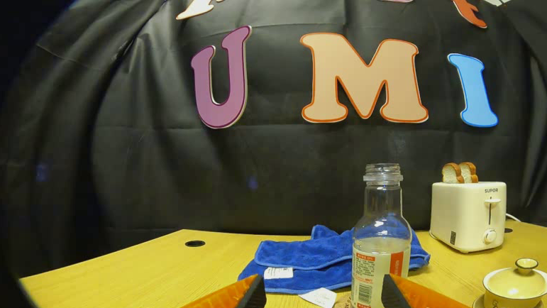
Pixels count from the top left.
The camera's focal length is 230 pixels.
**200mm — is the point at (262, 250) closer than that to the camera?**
No.

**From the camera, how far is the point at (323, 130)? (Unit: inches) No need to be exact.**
22in.

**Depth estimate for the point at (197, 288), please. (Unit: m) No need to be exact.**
0.27m.

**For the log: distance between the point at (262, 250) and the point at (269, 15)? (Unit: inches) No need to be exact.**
31in.

